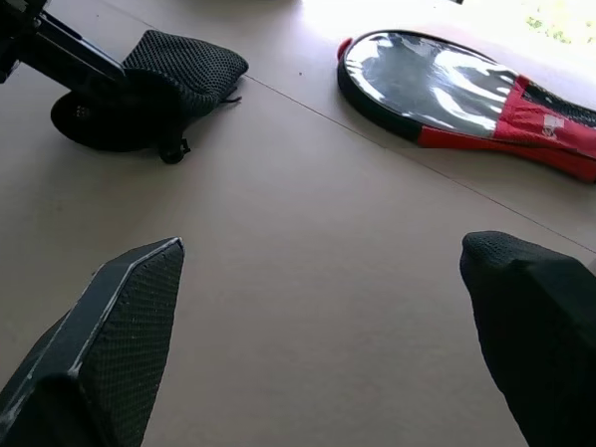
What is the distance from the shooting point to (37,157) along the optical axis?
0.236 metres

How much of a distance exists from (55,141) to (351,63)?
0.811 feet

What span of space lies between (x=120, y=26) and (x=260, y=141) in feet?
0.670

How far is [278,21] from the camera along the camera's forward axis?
1.390ft

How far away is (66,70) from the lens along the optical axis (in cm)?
21.3

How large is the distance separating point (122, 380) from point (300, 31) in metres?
0.422

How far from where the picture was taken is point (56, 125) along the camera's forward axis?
0.239 m

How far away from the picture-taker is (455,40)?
1.522ft

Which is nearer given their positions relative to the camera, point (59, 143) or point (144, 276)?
point (144, 276)

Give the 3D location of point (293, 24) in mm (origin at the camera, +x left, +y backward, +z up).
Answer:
(5, -424, 216)

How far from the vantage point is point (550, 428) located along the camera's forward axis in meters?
0.066

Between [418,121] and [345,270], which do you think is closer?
[345,270]

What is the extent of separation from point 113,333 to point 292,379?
124 millimetres

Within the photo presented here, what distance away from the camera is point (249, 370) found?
16.9 centimetres

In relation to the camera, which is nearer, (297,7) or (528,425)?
(528,425)

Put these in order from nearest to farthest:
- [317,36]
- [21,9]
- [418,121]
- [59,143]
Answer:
[21,9], [59,143], [418,121], [317,36]

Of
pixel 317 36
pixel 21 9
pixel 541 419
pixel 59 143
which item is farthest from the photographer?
pixel 317 36

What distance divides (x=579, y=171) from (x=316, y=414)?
0.288m

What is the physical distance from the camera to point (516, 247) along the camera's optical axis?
0.083 meters

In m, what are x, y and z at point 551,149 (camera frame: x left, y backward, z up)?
(-0.200, -0.314, 0.058)

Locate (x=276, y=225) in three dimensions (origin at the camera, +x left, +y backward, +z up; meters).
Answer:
(0.012, -0.232, -0.001)

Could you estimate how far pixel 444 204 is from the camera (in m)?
0.276

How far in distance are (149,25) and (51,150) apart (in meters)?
0.195
